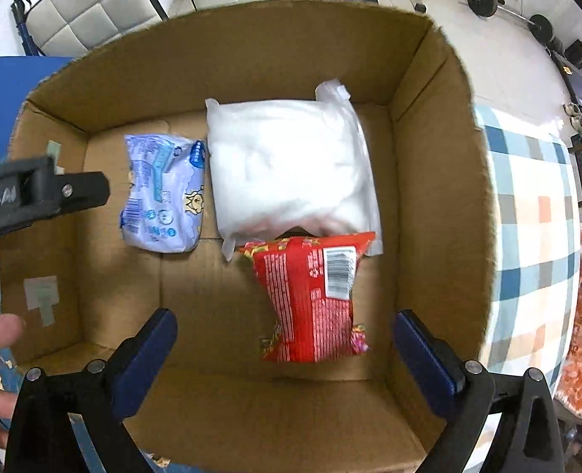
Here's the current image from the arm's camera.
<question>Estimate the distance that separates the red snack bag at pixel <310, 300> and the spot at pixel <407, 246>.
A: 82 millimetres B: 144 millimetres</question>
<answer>A</answer>
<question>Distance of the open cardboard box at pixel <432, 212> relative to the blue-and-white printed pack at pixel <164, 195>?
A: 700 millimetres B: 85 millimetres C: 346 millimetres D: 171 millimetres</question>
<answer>D</answer>
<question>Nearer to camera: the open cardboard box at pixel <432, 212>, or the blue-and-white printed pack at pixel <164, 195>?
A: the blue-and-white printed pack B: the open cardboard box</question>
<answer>B</answer>
